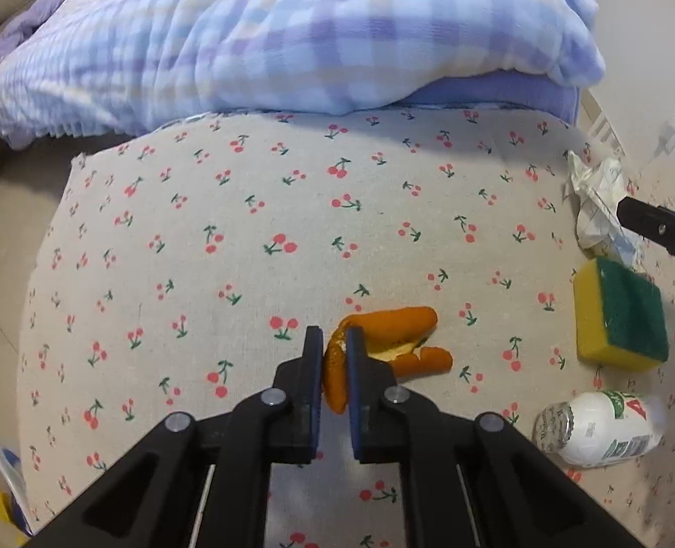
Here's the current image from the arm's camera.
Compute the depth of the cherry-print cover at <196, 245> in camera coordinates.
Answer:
I'd estimate 16.6 centimeters.
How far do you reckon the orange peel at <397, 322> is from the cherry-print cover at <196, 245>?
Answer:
Best guess: 11.9 centimeters.
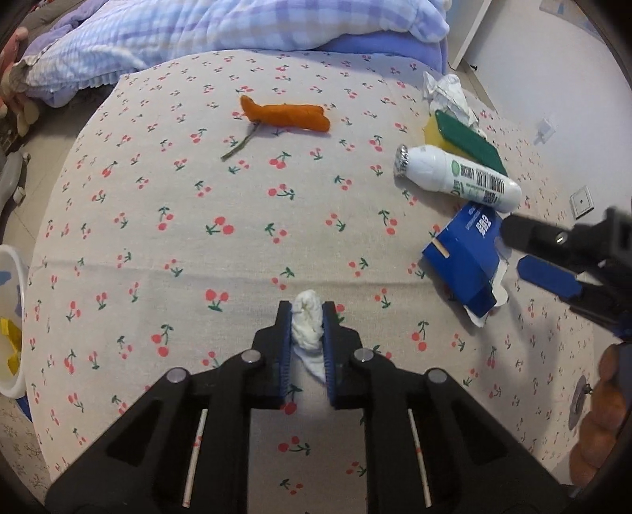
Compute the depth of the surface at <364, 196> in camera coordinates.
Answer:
I'd estimate 16.5 centimeters.
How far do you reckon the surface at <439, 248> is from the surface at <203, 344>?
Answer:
Best guess: 14.8 centimeters.
